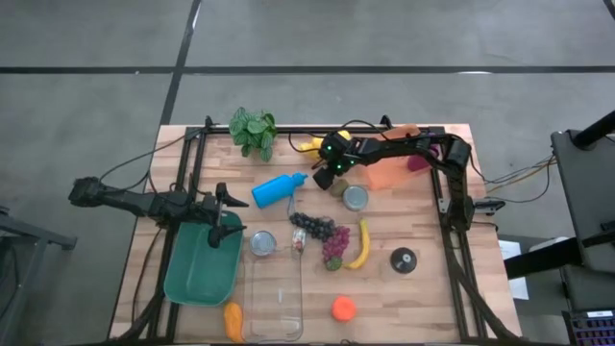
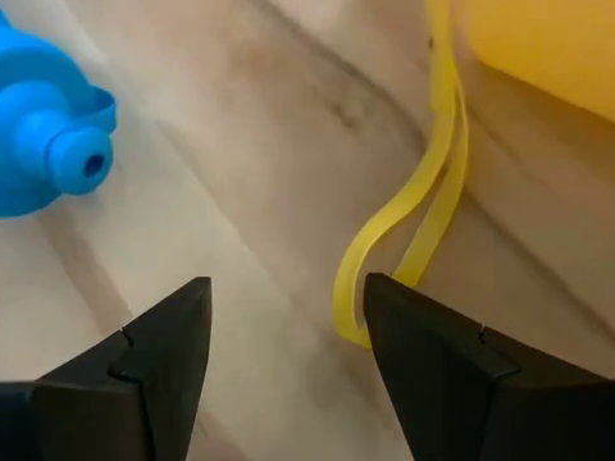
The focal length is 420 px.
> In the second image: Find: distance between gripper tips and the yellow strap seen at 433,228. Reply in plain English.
The fingertips are 4.0 cm from the yellow strap seen at 433,228.
